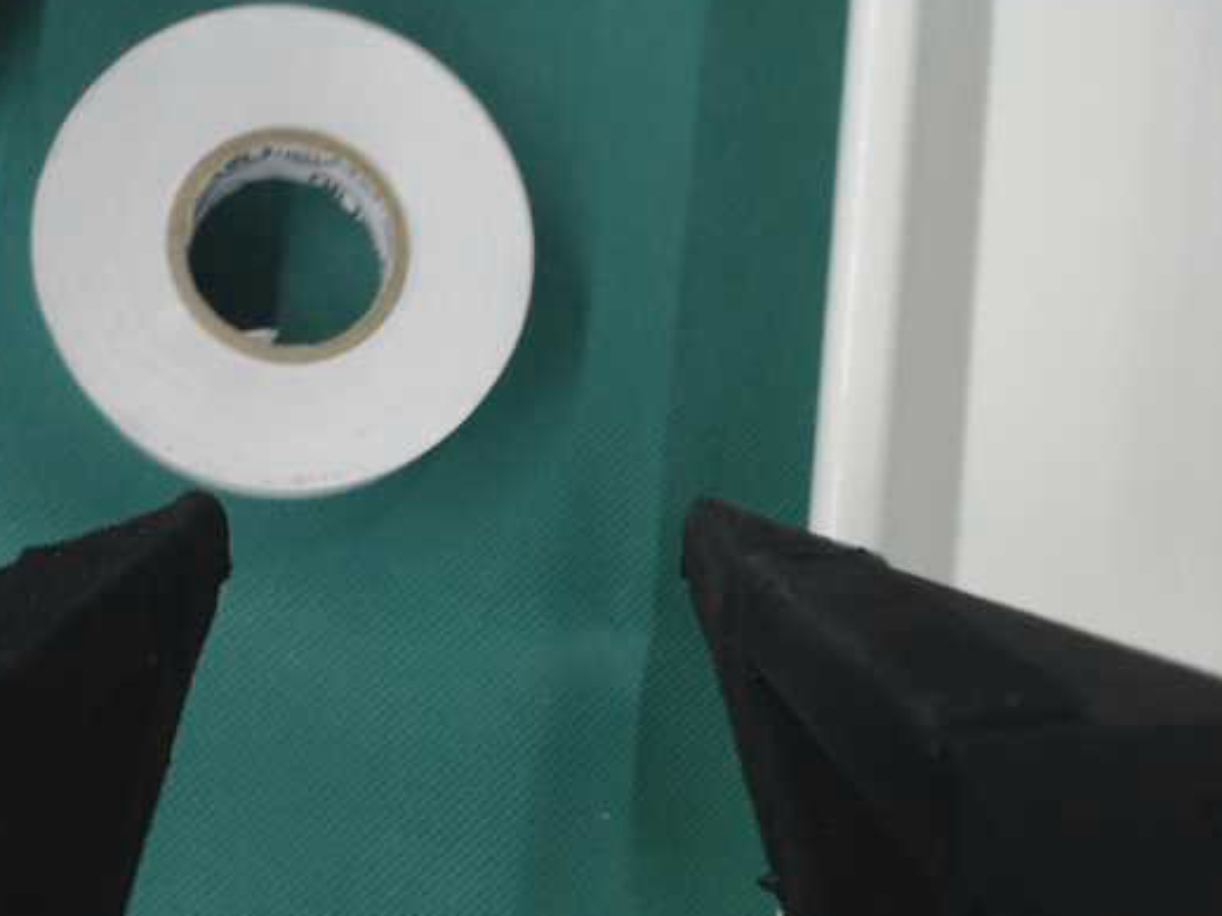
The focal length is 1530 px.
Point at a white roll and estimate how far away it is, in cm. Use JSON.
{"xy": [243, 95], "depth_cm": 23.5}
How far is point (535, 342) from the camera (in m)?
0.256
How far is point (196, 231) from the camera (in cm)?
24.8
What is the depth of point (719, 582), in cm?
14.0
